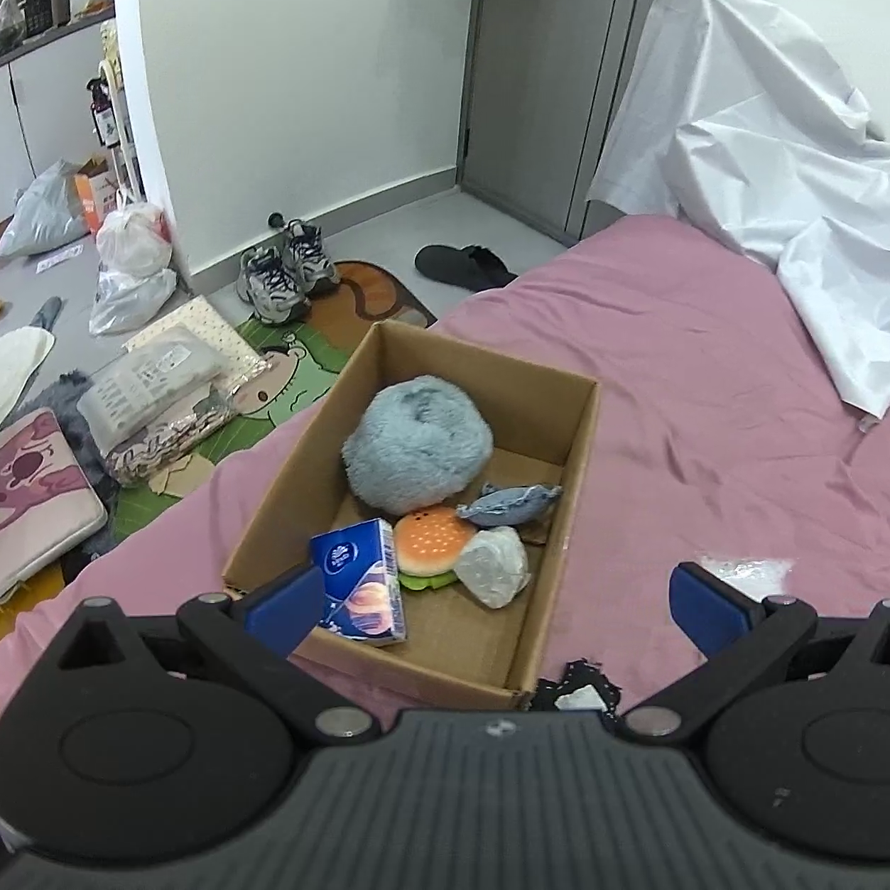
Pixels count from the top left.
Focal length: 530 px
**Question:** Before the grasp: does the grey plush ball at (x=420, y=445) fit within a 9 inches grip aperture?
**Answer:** yes

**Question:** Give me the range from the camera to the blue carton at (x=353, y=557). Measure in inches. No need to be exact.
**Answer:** 12 inches

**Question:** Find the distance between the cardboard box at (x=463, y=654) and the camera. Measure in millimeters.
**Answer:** 299 millimeters

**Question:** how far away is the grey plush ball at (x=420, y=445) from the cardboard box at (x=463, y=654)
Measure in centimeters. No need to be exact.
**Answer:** 13 centimeters

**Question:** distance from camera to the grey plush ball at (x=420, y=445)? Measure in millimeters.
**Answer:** 303 millimeters

